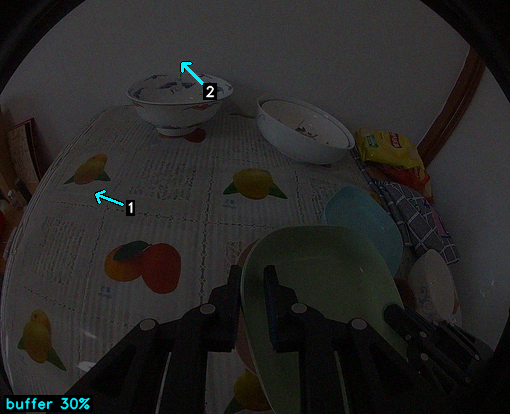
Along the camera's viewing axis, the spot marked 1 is 8in out.
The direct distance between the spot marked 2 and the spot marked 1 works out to 12in.
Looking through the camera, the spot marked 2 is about 11in away.
